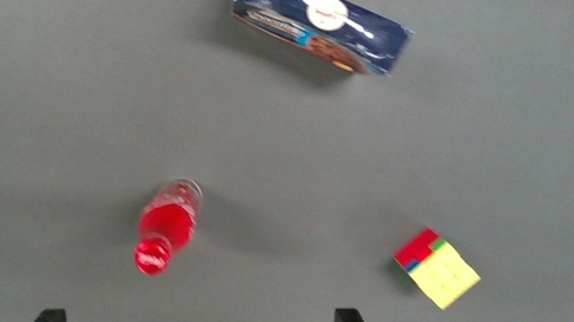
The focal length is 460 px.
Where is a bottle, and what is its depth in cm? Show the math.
Pixel: (170, 214)
Endpoints: (140, 220), (193, 233)
Size in the image = √((193 − 140)² + (233 − 220)²) = 55 px
True size ≈ 5.5 cm
Depth = focal length × true size ÷ size in the image = 460 × 5.5 ÷ 55 = 46.0 cm
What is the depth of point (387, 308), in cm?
57.4
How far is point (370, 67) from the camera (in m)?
0.43
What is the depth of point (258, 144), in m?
0.54
